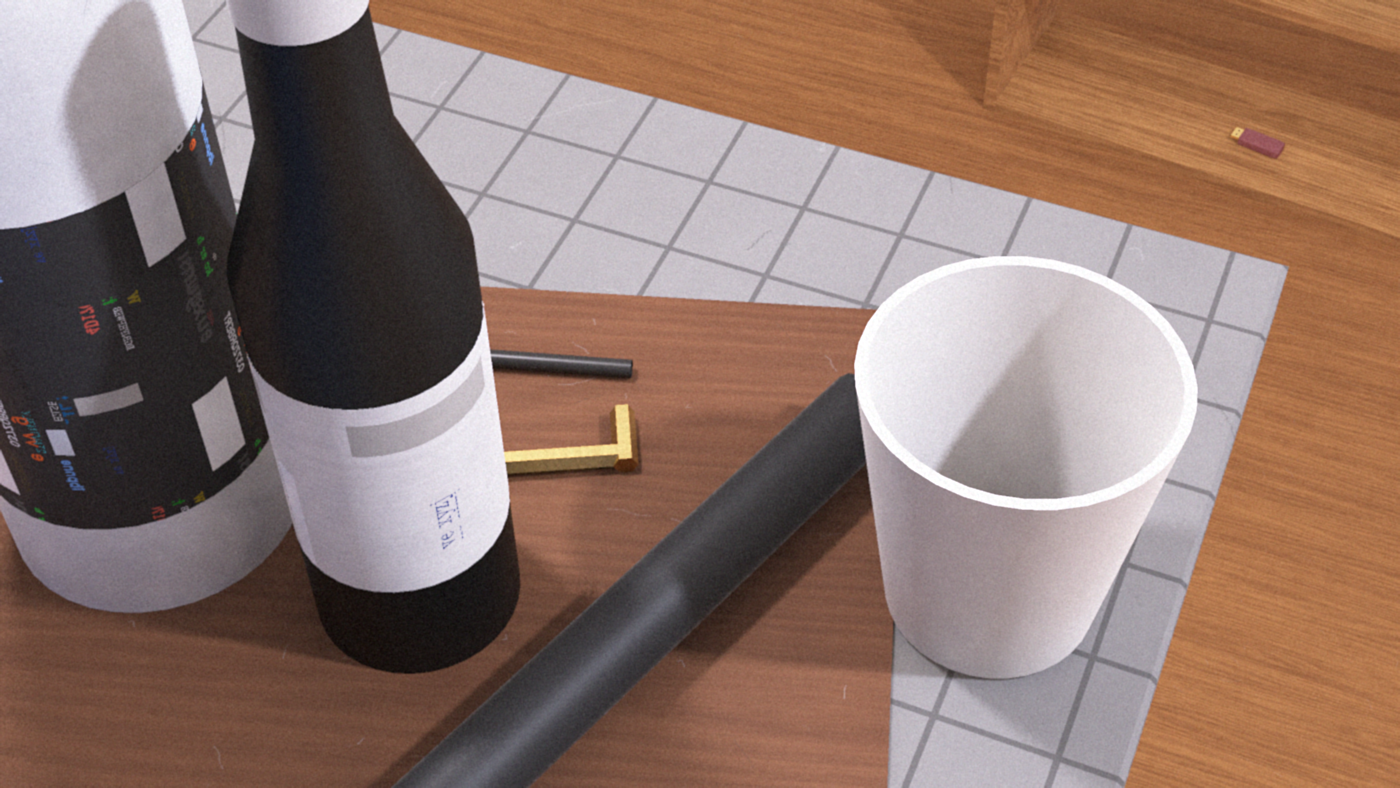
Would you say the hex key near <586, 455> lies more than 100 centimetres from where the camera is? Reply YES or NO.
NO.
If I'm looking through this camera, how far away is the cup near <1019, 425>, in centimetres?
Approximately 57.2 centimetres.
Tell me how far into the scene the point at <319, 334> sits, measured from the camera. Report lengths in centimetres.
Approximately 45.8 centimetres.
